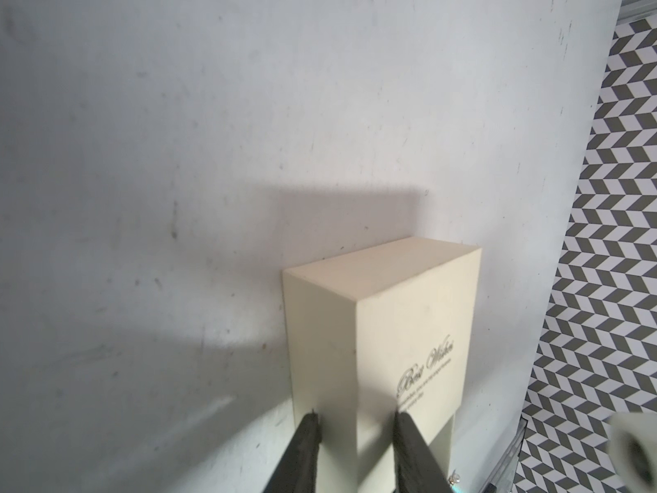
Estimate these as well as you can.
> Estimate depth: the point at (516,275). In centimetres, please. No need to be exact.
30cm
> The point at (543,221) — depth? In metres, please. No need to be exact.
0.36m
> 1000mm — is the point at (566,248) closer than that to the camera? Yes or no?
yes
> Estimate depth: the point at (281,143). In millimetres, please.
83mm
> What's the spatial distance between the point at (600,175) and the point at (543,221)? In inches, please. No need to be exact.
11in
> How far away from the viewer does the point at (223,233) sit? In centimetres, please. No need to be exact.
8cm
